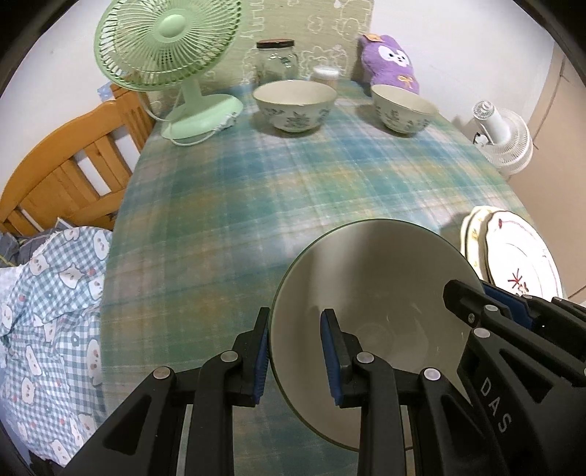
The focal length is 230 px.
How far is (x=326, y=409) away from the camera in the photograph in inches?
3.57

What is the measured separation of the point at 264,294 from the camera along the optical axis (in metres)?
0.192

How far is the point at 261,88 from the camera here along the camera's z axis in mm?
278

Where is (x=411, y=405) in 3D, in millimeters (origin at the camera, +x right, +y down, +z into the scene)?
(42, 54, 60)

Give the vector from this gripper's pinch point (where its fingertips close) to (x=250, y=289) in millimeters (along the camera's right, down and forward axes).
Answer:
(-39, -5, 64)

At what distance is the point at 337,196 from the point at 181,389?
23.7cm

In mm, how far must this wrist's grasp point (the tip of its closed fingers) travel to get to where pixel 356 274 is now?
45

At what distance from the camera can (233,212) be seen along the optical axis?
237mm

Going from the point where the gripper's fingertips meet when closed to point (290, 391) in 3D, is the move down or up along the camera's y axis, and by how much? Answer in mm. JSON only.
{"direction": "down", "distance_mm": 26}

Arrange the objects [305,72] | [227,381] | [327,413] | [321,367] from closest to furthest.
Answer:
[227,381] → [327,413] → [321,367] → [305,72]

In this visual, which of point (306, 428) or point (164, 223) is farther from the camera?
point (164, 223)

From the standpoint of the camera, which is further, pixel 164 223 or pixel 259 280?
pixel 164 223

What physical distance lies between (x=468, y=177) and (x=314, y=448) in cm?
43.5

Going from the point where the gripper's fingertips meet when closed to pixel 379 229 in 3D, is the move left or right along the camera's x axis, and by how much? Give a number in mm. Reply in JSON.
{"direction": "right", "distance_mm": 51}

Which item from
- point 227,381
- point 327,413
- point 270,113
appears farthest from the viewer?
point 270,113

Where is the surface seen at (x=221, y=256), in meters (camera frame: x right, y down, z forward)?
(-0.072, 0.001, 0.210)

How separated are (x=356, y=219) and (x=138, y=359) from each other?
262 millimetres

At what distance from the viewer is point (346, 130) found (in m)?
0.327

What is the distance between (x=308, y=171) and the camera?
0.270 m

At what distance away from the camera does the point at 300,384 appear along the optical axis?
9.6 cm

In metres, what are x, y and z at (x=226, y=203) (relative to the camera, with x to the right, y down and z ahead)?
(-0.078, -0.060, 0.244)

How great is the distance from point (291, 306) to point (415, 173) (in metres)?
0.281

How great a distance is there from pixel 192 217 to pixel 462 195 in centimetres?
37.3

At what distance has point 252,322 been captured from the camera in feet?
0.591

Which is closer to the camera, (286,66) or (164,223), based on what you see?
(164,223)

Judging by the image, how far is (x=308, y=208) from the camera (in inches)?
9.42

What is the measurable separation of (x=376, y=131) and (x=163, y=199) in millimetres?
353
